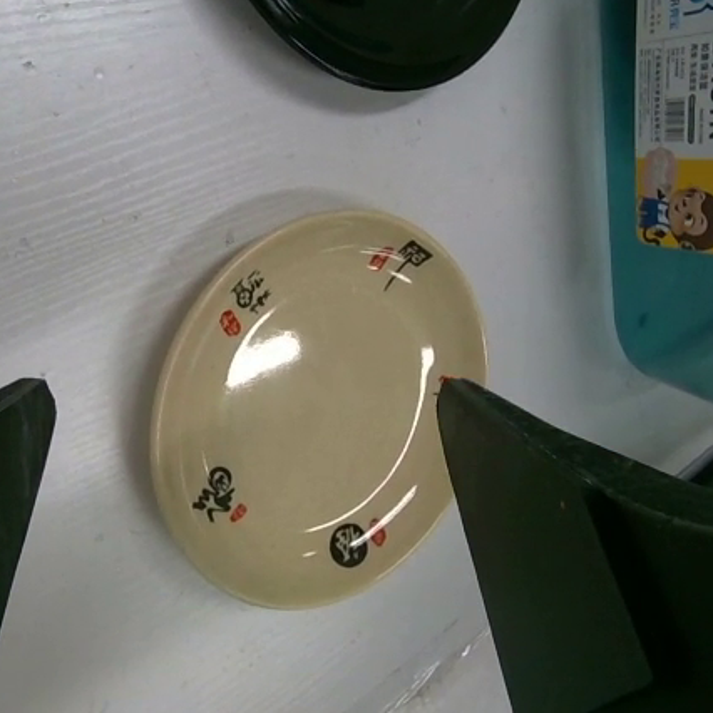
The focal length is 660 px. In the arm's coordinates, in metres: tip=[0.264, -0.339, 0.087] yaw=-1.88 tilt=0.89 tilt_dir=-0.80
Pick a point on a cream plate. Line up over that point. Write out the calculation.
Cream plate: pixel (302, 477)
Going straight down, the gripper lands at: (134, 344)
Gap right in the picture ≈ 0.065 m
Gap up in the picture ≈ -0.058 m
Picture right, in the arm's axes = (cos(yaw), sin(yaw)) = (cos(-1.88), sin(-1.88)) = (-0.304, -0.953)
Picture up, in the arm's axes = (-sin(yaw), cos(yaw)) = (0.953, -0.304)
Move = gap right × picture right + gap up × picture up = 0.065 × (-0.304, -0.953) + (-0.058) × (0.953, -0.304) = (-0.075, -0.044) m
Goal = tip + move = (0.264, -0.339) + (-0.075, -0.044) = (0.189, -0.383) m
Distance to move = √((-0.075)² + (-0.044)²) = 0.087 m
Lined up already (within 0.02 m)? 0.087 ≥ 0.02, so no
